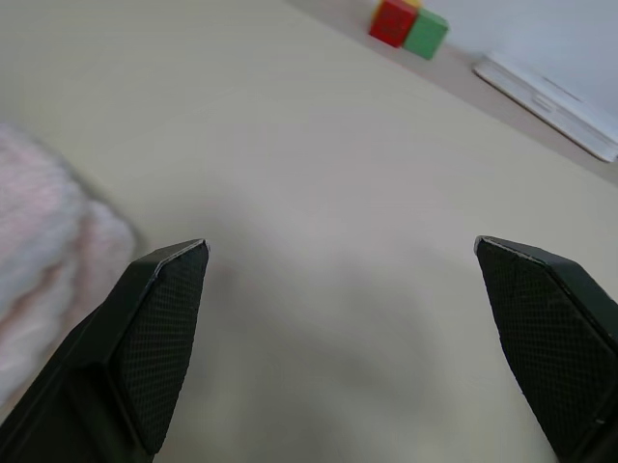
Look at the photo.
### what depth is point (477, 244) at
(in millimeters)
Estimated at 100 mm.

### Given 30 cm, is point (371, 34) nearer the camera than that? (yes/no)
no

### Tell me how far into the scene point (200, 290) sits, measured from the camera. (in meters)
0.10 m.

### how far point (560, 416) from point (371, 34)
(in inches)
Around 19 in.

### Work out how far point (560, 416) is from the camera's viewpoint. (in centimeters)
It's about 7 cm away.

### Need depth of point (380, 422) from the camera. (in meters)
I'd say 0.12 m.

